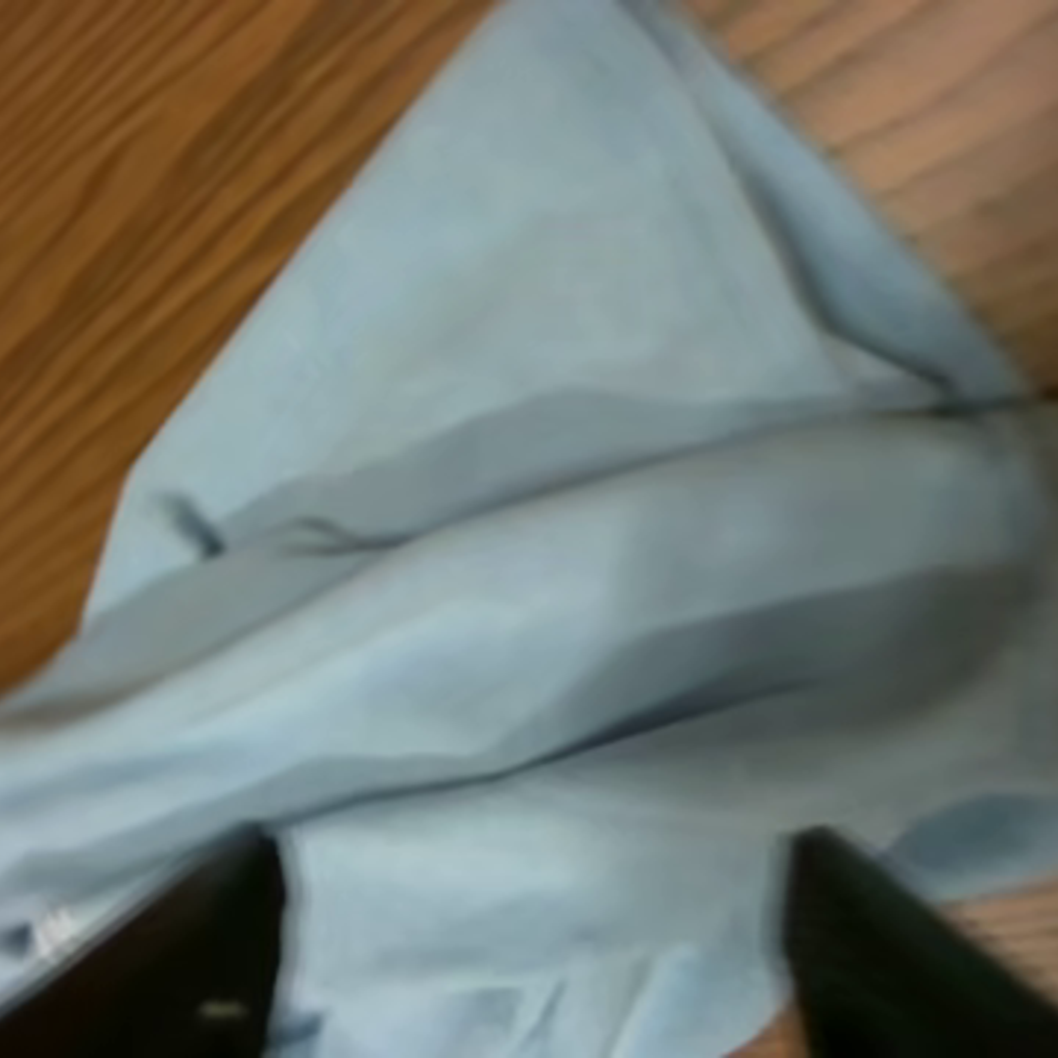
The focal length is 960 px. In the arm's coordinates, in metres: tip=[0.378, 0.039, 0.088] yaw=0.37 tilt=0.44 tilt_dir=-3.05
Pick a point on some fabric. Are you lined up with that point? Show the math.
Fabric: at (680, 586)
Going straight down, the gripper lands at: (725, 598)
Offset right in the picture: about -0.008 m
Offset up in the picture: about 0.001 m
Picture right, in the arm's axes = (cos(yaw), sin(yaw)) = (cos(0.37), sin(0.37)) = (0.932, 0.362)
Picture up, in the arm's axes = (-sin(yaw), cos(yaw)) = (-0.362, 0.932)
Move = offset right * picture right + offset up * picture up = -0.008 * (0.932, 0.362) + 0.001 * (-0.362, 0.932) = (-0.008, -0.002) m
Goal = tip + move = (0.378, 0.039) + (-0.008, -0.002) = (0.370, 0.037) m
Distance to move = sqrt((-0.008)^2 + (-0.002)^2) = 0.008 m
Lined up (within 0.02 m)? 0.008 < 0.02, so yes
